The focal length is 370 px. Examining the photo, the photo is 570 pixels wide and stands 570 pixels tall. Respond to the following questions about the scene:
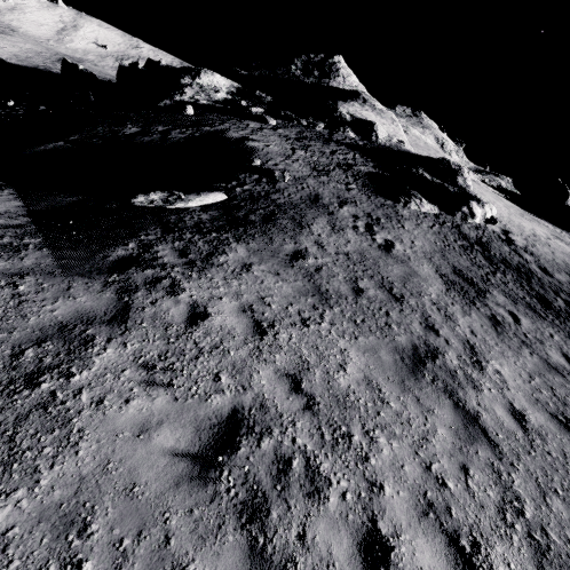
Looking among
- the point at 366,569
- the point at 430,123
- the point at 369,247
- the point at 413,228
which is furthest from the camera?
the point at 430,123

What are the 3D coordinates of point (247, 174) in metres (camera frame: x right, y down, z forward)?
(-1.47, -4.54, 14.93)

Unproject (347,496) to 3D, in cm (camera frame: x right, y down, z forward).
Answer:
(71, 234, 414)

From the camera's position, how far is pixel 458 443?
5324 mm

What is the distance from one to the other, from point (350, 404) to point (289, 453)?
139cm

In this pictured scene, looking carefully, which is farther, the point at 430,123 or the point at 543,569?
the point at 430,123

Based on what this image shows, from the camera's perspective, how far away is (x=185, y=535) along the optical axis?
3.43 meters

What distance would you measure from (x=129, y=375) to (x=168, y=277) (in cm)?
265

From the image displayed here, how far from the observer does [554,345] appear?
941cm

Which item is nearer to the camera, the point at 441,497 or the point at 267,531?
the point at 267,531

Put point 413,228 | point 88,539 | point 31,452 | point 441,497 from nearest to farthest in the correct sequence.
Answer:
point 88,539
point 31,452
point 441,497
point 413,228

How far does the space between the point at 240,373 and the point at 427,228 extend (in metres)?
12.9

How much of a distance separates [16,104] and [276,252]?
17.5m

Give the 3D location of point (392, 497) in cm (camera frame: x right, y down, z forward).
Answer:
(126, 245, 427)

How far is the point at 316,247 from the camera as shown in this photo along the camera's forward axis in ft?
34.5

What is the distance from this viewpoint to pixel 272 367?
224 inches

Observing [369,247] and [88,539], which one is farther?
[369,247]

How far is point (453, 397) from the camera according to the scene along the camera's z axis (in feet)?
20.4

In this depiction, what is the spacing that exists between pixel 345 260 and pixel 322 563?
774cm

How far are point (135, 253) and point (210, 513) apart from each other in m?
5.35

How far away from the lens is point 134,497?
3.61 metres

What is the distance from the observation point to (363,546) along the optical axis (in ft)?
12.2

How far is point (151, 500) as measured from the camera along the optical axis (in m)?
3.61
